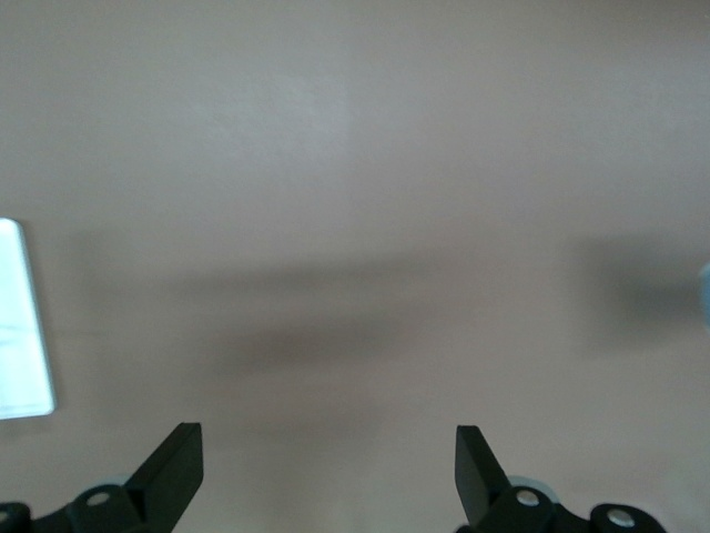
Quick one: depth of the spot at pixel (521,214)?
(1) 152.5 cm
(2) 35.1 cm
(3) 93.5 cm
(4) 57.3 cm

4

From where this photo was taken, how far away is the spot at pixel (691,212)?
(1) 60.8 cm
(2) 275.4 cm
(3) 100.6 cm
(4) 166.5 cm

1

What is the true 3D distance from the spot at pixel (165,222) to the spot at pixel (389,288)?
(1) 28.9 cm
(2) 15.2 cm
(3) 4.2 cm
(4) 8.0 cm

1

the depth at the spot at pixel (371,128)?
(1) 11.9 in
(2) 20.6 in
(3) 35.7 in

2

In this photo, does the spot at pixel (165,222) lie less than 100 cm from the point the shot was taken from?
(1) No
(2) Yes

2

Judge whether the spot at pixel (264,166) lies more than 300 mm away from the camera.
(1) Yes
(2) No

1

